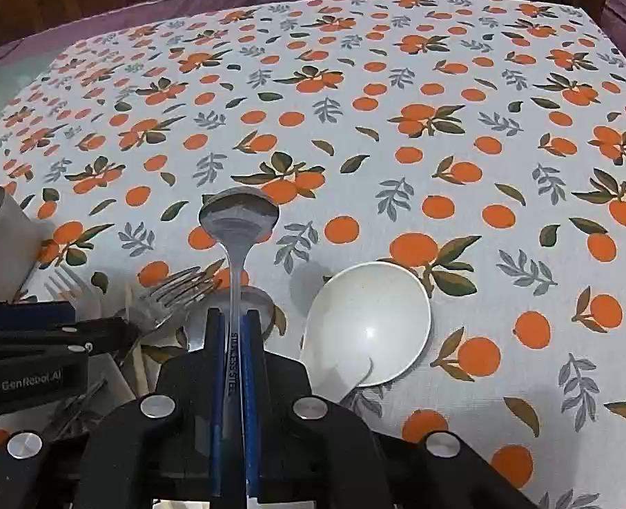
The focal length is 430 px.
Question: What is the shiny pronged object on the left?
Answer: A metal fork

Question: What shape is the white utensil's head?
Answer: It is a rounded, oval bowl shape.

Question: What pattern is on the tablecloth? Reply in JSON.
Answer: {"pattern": "orange fruits and leaves"}

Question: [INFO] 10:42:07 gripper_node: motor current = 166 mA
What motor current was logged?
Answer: The logged motor current was 166 mA.

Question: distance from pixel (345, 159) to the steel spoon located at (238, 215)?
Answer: 16.2 cm

